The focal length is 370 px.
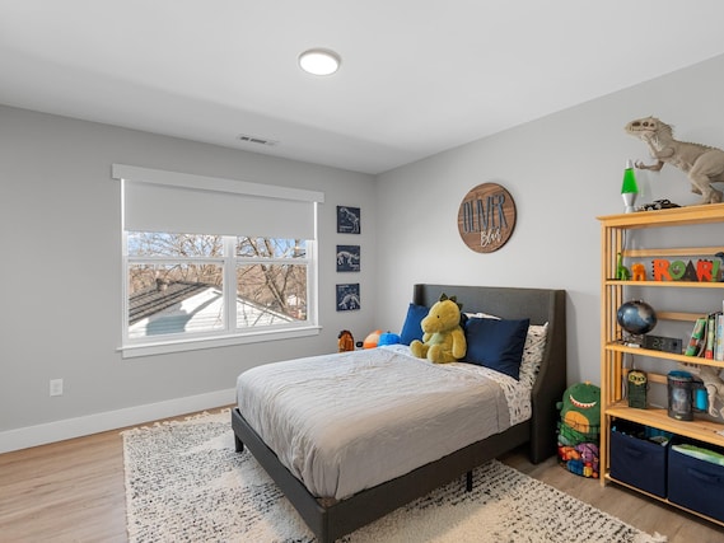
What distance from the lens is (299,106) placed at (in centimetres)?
271

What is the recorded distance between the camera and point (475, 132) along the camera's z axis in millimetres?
3189

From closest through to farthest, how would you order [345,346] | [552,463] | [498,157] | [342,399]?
[342,399]
[552,463]
[498,157]
[345,346]

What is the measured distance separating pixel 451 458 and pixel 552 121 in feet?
8.10

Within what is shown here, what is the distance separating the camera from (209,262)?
11.9 ft

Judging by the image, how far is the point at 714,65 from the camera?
2010mm

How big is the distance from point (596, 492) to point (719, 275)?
1392 mm

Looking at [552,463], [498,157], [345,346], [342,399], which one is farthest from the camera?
[345,346]

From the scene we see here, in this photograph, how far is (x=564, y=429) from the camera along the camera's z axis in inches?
94.8

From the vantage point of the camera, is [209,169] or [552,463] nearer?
[552,463]

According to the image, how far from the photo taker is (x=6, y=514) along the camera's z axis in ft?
6.88

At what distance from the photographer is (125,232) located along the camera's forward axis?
3.26 meters

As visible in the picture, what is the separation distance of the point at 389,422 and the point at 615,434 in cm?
141

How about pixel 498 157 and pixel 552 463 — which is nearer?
pixel 552 463

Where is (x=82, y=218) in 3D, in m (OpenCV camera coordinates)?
(-2.20, -0.42, 3.04)

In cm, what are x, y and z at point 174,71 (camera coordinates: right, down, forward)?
(-111, -119, 228)

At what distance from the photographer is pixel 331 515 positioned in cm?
160

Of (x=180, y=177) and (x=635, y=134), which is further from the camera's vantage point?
(x=180, y=177)

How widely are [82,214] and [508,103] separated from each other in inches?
132

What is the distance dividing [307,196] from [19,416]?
2941mm

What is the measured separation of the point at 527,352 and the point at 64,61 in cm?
338

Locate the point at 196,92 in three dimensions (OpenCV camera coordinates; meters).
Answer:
(-1.09, -1.19, 2.53)

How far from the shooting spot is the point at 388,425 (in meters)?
1.81
